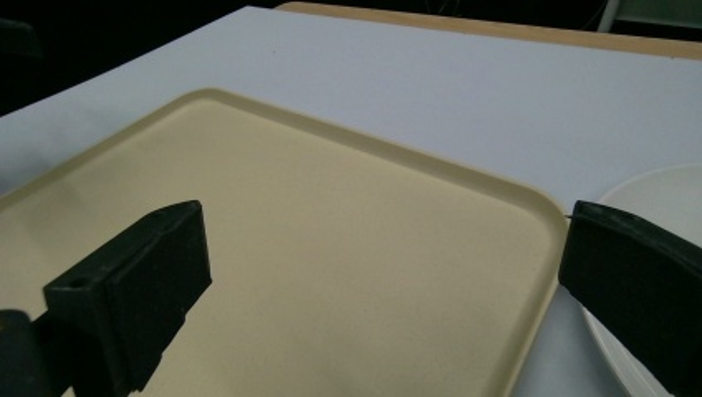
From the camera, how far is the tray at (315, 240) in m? 0.23 metres
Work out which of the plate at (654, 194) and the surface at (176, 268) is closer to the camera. The surface at (176, 268)
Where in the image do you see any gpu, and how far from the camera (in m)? I can't find the gpu in this picture.
